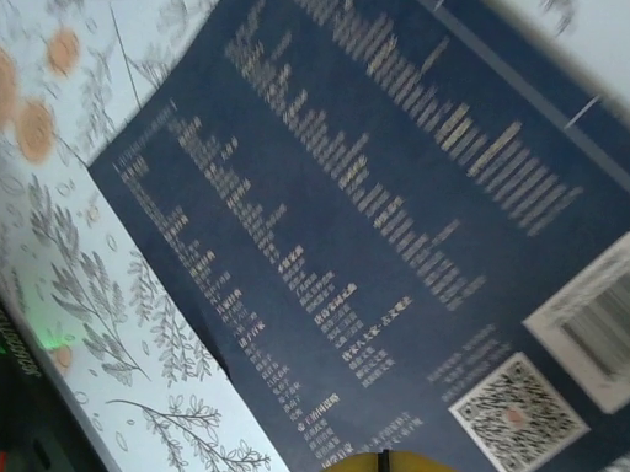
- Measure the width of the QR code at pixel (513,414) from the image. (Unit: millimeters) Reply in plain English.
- The span of the QR code at pixel (513,414) from edge to edge is 25 millimeters.
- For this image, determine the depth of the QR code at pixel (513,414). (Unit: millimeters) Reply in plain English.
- In this image, the depth of the QR code at pixel (513,414) is roughly 124 millimeters.
